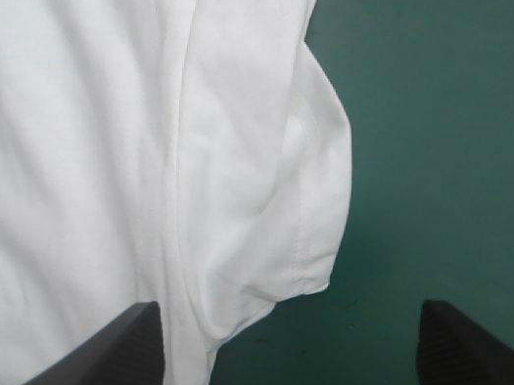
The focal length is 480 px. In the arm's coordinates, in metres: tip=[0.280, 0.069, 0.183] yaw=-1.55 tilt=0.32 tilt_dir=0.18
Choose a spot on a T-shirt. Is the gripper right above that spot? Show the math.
T-shirt: at (88, 144)
Spot straight below the gripper: (294, 278)
Gap right in the picture ≈ -0.093 m
Gap up in the picture ≈ 0.055 m
Picture right, in the arm's axes = (cos(yaw), sin(yaw)) = (cos(-1.55), sin(-1.55)) = (0.021, -1.000)
Picture up, in the arm's axes = (-sin(yaw), cos(yaw)) = (1.000, 0.021)
Move = gap right * picture right + gap up * picture up = -0.093 * (0.021, -1.000) + 0.055 * (1.000, 0.021) = (0.053, 0.094) m
Goal = tip + move = (0.280, 0.069) + (0.053, 0.094) = (0.333, 0.163) m
Length of the move = sqrt(0.053^2 + 0.094^2) = 0.108 m
Lined up (within 0.02 m)? 0.108 >= 0.02, so no
